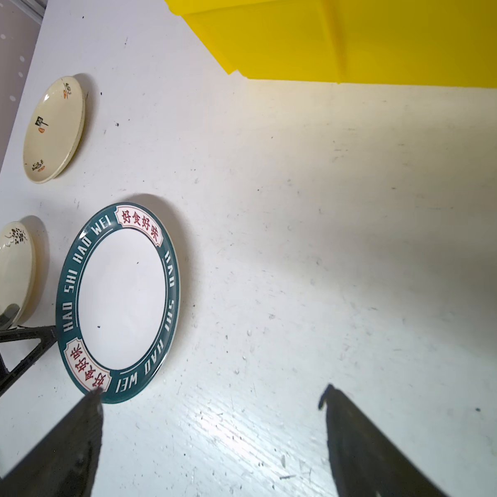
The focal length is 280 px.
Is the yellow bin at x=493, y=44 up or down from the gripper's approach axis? You'd move up.
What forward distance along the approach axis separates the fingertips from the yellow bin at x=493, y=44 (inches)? Approximately 3.8 inches.
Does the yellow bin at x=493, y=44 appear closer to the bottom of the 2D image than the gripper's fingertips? No.
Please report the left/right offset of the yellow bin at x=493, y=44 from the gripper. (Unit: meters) Approximately 0.132 meters to the right.
